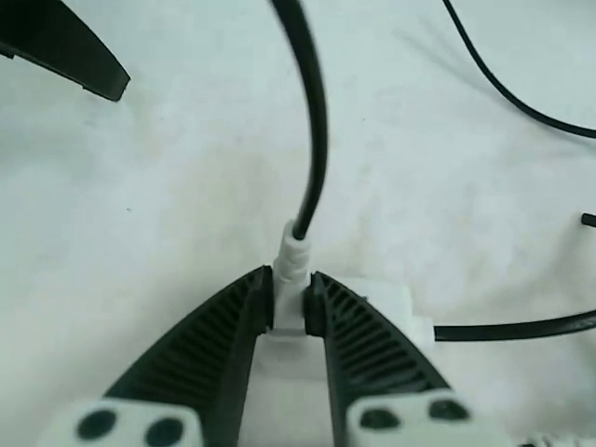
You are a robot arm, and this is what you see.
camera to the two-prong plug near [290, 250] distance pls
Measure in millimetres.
118 millimetres

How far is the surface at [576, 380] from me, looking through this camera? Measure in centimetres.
14.6 centimetres

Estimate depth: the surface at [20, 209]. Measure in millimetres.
171 millimetres

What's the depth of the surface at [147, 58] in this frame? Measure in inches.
8.7 inches

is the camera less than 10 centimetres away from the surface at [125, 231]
no

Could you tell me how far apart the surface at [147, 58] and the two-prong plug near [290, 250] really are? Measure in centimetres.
16.0 centimetres

